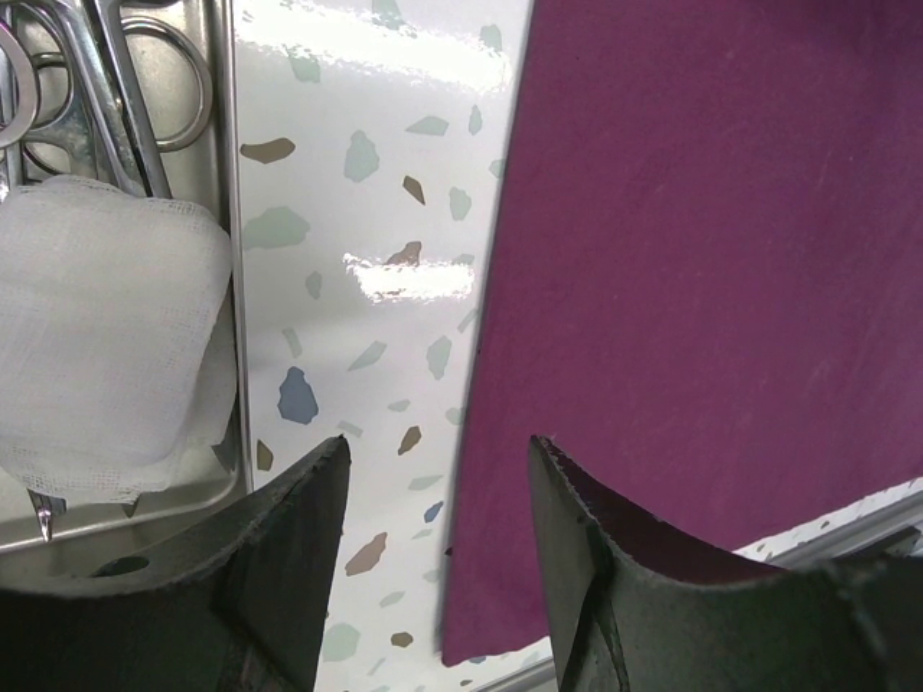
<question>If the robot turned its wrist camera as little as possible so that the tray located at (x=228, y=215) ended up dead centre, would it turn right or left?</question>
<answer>Left</answer>
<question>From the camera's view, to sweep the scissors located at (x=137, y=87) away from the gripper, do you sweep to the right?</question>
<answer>No</answer>
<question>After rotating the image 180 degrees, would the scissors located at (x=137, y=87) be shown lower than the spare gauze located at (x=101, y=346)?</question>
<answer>Yes</answer>
